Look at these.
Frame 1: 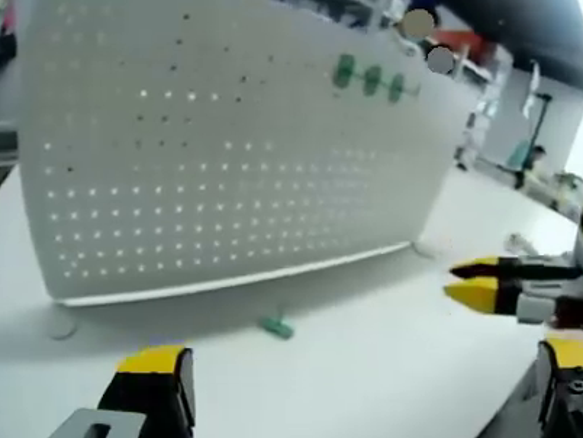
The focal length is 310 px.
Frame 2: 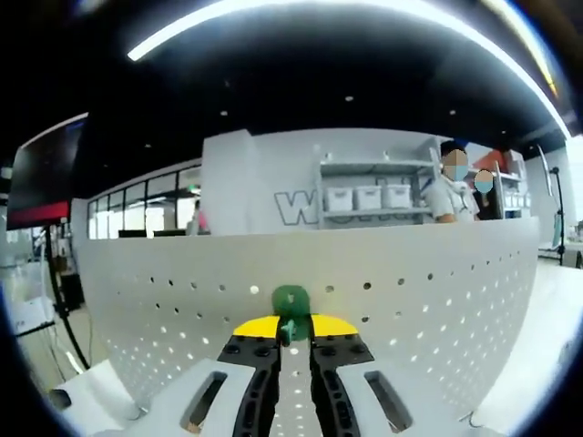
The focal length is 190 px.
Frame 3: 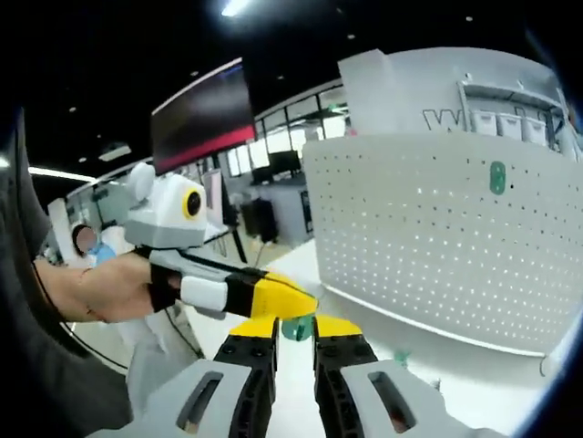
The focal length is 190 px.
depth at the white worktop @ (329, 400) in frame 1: 29.4 cm
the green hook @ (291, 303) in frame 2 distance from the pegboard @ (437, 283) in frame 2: 11.1 cm
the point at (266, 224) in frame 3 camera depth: 273.0 cm
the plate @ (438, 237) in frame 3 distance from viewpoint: 24.2 cm
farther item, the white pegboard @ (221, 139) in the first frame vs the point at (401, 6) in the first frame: the point at (401, 6) in the first frame
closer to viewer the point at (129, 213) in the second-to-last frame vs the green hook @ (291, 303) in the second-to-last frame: the green hook @ (291, 303) in the second-to-last frame
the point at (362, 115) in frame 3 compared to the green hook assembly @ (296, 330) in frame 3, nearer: the green hook assembly @ (296, 330) in frame 3
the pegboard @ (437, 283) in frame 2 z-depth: 11.2 cm
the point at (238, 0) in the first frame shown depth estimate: 24.8 cm
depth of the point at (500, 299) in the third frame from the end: 19.5 cm
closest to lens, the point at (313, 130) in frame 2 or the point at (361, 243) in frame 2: the point at (361, 243) in frame 2
